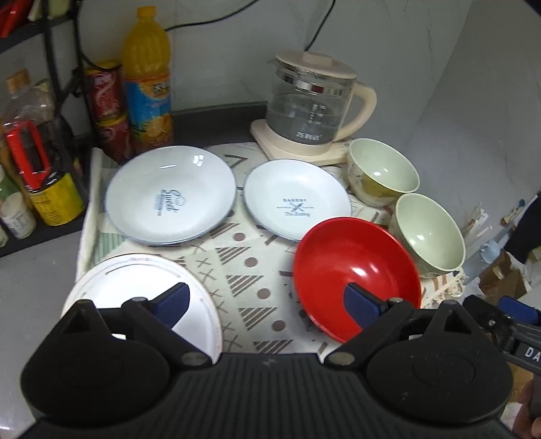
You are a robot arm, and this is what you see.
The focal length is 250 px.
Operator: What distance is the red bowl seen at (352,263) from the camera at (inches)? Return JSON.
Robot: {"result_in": 12.6}
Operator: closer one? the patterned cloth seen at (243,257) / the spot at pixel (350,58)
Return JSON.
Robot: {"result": "patterned cloth seen at (243,257)"}
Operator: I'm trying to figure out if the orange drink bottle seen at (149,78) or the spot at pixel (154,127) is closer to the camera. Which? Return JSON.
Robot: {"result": "orange drink bottle seen at (149,78)"}
